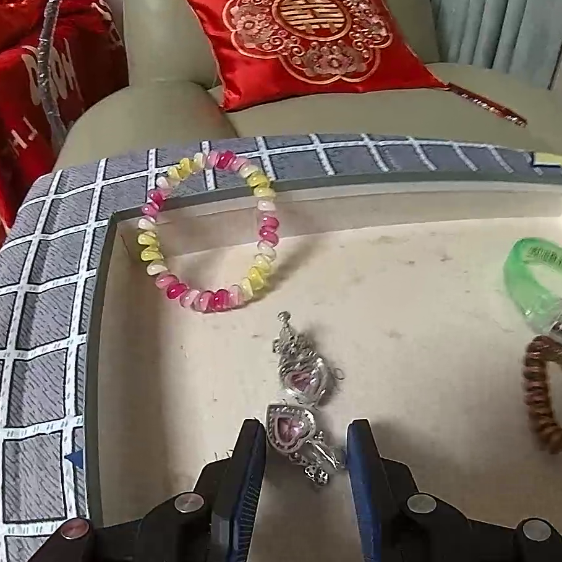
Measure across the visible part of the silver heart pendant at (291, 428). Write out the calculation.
Real span ≈ 1.7 cm
Endpoints: (291, 405), (291, 454)
Apparent span = 454 - 405 = 49 px
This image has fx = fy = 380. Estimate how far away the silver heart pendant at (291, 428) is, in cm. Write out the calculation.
Depth = focal length × real span / apparent span = 380 × 1.7 / 49 = 13.2 cm
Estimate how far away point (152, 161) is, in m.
0.237
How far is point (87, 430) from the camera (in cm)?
9.8
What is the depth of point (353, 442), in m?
0.109
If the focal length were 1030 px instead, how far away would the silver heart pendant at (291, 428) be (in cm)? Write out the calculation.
Depth = focal length × real span / apparent span = 1030 × 1.7 / 49 = 35.7 cm
